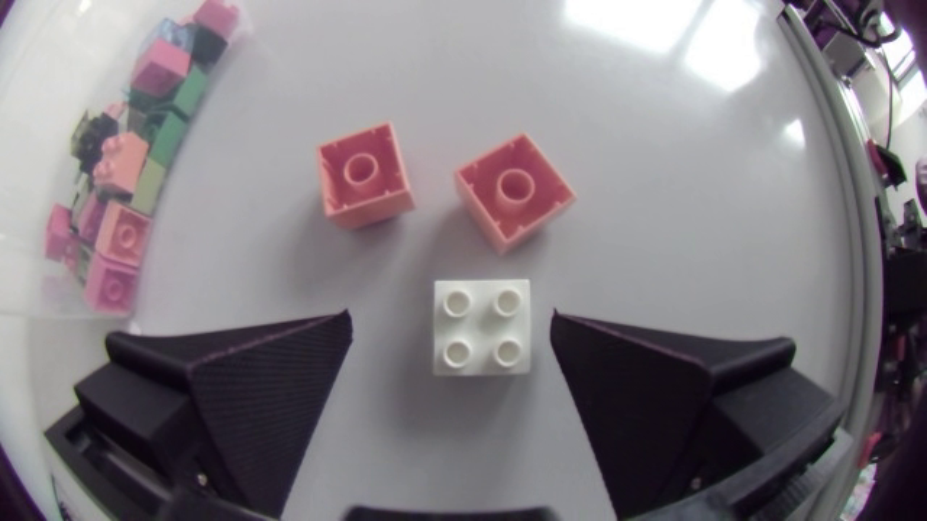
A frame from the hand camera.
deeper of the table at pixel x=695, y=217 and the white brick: The table
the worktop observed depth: 5.1 inches
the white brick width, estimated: 1.2 inches
